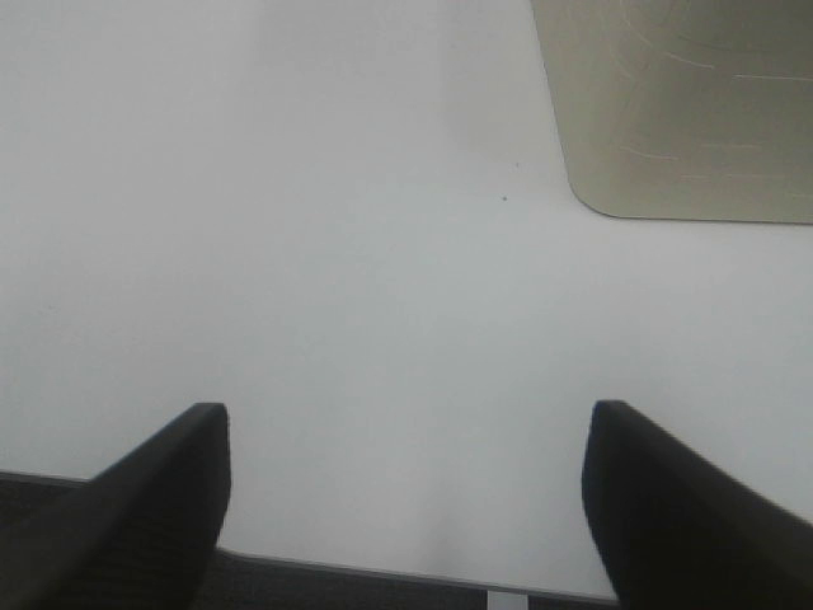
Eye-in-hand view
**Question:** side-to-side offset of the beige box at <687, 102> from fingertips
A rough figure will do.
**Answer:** Right 6 inches

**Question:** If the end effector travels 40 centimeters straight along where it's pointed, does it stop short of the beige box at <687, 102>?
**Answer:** No

